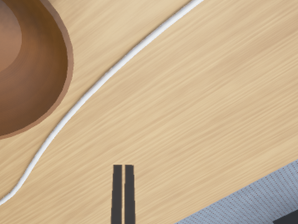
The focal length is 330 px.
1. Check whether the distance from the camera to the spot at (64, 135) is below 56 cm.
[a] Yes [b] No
a
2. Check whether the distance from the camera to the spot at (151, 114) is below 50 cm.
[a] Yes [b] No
a
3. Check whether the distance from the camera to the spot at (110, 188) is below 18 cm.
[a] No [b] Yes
a
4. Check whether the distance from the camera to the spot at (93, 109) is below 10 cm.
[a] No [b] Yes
a
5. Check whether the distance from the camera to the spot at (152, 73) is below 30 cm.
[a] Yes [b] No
a
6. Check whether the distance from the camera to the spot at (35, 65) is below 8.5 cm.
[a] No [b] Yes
a
